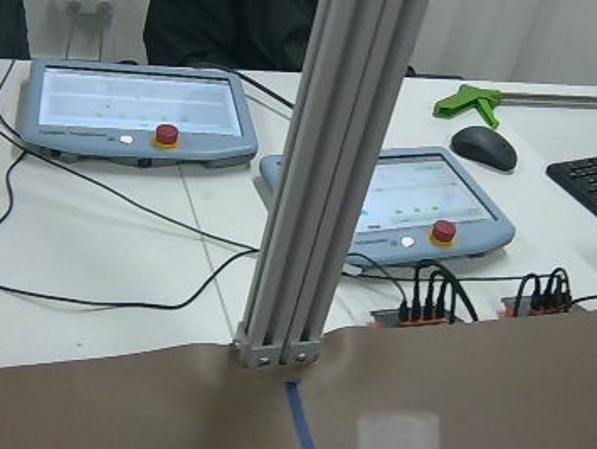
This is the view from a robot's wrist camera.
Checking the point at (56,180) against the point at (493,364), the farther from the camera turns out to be the point at (56,180).
